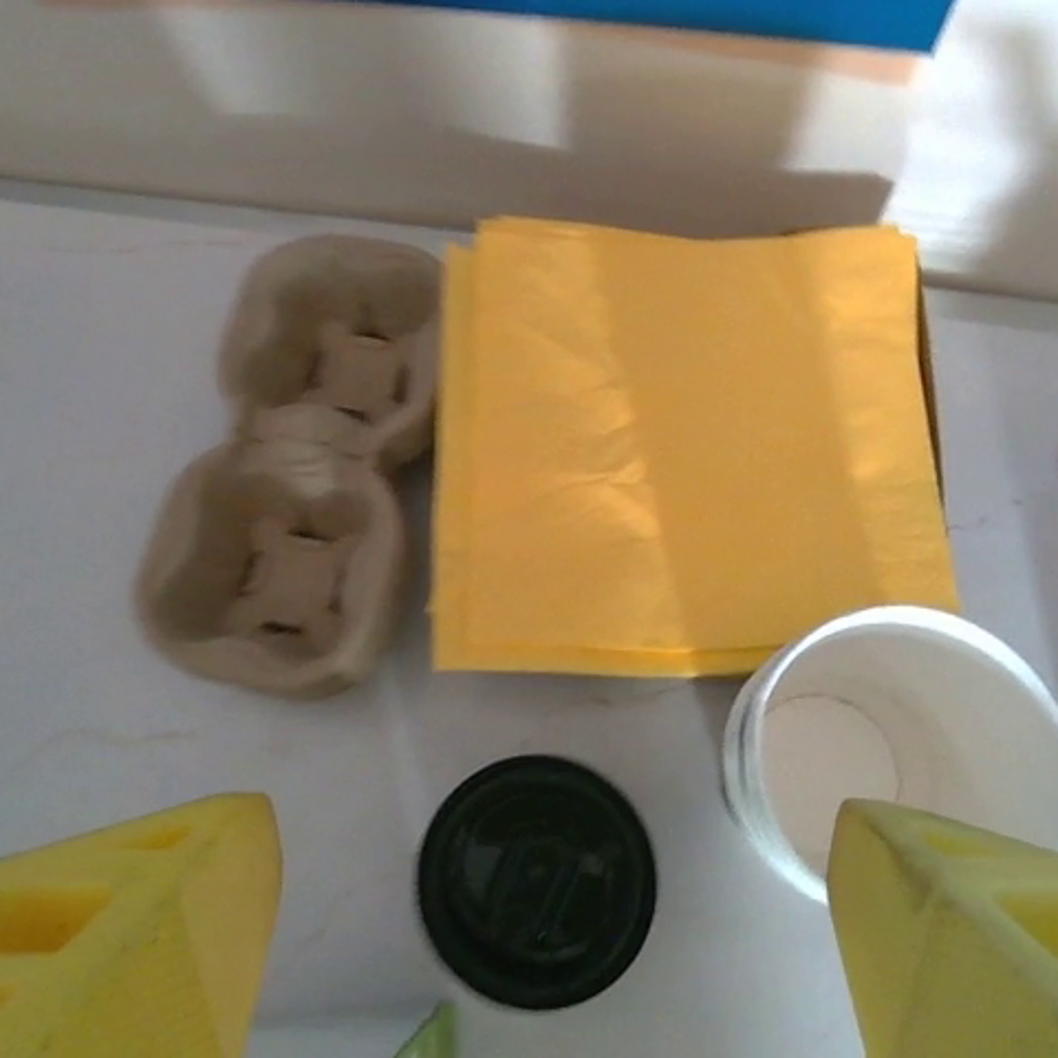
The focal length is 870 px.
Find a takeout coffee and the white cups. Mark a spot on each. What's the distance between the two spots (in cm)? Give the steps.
Takeout coffee: at (538, 878), depth ≈ 33.5 cm
White cups: at (902, 750), depth ≈ 33.2 cm
Gap across the image ≈ 14.9 cm
Depth gap = 33.5 − 33.2 = 0.3 cm
Distance = √(gap across the image² + depth gap²) = √(14.9² + 0.3²) = 14.9 cm
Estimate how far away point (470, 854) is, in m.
0.332
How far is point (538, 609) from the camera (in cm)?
35.2
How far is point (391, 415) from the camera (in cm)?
37.8
